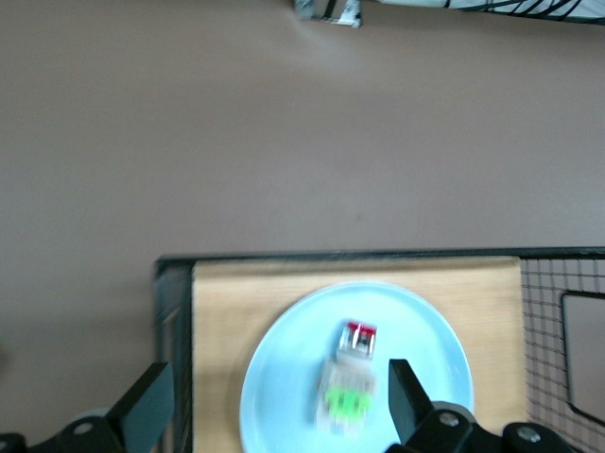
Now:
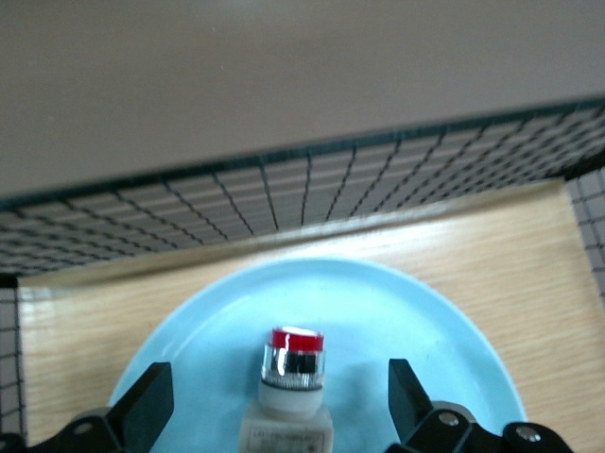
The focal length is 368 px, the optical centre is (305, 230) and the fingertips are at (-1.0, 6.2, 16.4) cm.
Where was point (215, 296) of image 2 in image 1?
[318, 297]
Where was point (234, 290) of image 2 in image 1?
[327, 296]
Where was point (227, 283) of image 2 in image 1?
[323, 294]
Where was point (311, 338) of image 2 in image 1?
[370, 330]
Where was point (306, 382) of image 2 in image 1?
[364, 354]
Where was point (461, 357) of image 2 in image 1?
[444, 351]
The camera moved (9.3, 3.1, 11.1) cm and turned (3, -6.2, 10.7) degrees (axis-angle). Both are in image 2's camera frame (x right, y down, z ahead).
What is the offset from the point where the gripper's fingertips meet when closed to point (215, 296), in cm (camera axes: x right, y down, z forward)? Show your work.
In image 1: (318, 297)
Lens distortion: small
Corrected for the turn = (318, 297) rotated by (-3, 6.2, -10.7) degrees = (373, 310)
Parallax in x = 373 - 215 = 158 px
Pixels from centre = 373 - 305 = 68 px
Depth = (focal length * move right - pixels from centre * move ahead) / parallax = (368 * 9.3 - 68 * 11.1) / 158 = (3422.4 - 754.8) / 158 = 2667.6 / 158 = 16.9 cm
Right of the camera = (x - centre x) * depth / focal length = (215 - 305) * 16.9 / 368 = -4.1 cm
Down from the camera = (y - centre y) * depth / focal length = (296 - 230) * 16.9 / 368 = 3.0 cm
From the fingertips = (right, down, depth) - fingertips = (-4.1, 3.0, 16.9) - (-1.0, 6.2, 16.4) = (-3.1, -3.2, 0.5) cm
Would the fingertips close on that exact spot? no
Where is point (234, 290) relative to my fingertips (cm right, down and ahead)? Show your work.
In image 1: (327, 296)
Lens distortion: small
Corrected for the turn = (327, 296) rotated by (-3, 6.2, -10.7) degrees = (382, 308)
Parallax in x = 382 - 234 = 148 px
Pixels from centre = 382 - 305 = 77 px
Depth = (focal length * move right - pixels from centre * move ahead) / parallax = (368 * 9.3 - 77 * 11.1) / 148 = (3422.4 - 854.7) / 148 = 2567.7 / 148 = 17.3 cm
Right of the camera = (x - centre x) * depth / focal length = (234 - 305) * 17.3 / 368 = -3.3 cm
Down from the camera = (y - centre y) * depth / focal length = (290 - 230) * 17.3 / 368 = 2.8 cm
From the fingertips = (right, down, depth) - fingertips = (-3.3, 2.8, 17.3) - (-1.0, 6.2, 16.4) = (-2.3, -3.4, 0.9) cm
Would the fingertips close on that exact spot? no
